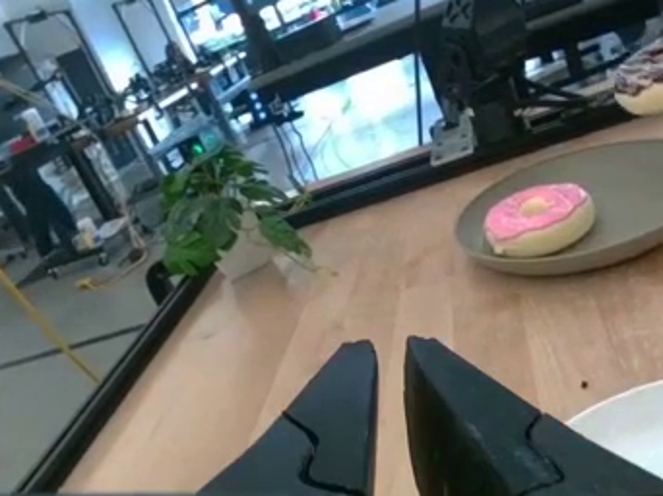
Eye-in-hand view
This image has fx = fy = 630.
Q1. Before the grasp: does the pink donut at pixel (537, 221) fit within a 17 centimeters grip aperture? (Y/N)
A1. Y

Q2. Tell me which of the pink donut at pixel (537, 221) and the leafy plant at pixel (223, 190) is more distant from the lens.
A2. the leafy plant

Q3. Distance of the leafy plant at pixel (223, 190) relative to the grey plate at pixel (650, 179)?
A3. about 40.1 centimeters

